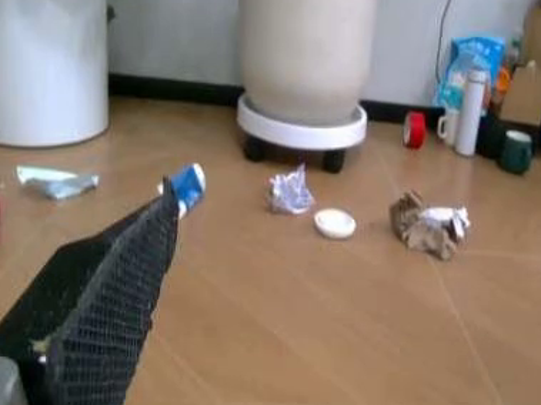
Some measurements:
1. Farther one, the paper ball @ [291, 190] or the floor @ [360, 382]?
The paper ball
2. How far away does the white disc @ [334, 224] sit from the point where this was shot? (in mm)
1031 millimeters
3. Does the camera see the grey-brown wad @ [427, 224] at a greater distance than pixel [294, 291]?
Yes
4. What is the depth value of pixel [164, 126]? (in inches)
61 inches
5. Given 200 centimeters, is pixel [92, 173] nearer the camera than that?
Yes
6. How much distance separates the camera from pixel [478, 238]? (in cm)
104 centimeters
